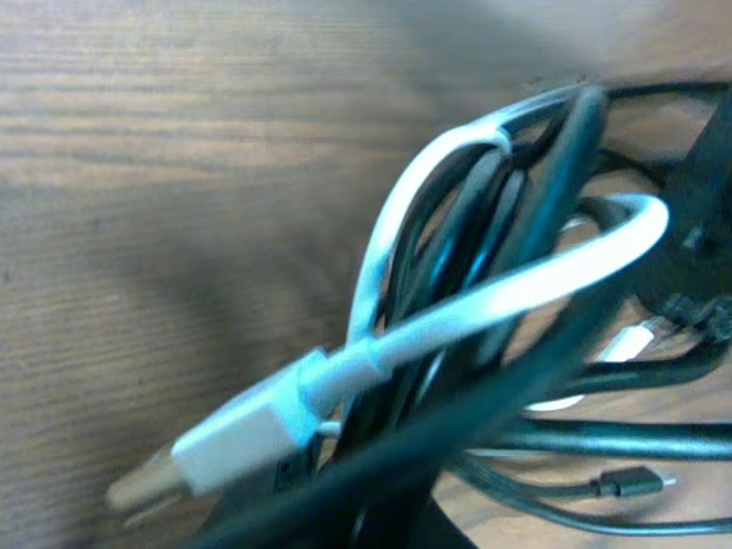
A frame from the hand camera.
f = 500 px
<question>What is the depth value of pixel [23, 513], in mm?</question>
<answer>about 140 mm</answer>
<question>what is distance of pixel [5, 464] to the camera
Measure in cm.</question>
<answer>about 14.4 cm</answer>
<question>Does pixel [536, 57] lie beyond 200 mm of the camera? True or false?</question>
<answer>true</answer>
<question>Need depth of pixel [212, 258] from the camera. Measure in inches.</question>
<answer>about 7.9 in</answer>
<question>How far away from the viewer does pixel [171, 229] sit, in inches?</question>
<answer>about 8.0 in</answer>
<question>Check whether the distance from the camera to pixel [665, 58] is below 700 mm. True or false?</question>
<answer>true</answer>
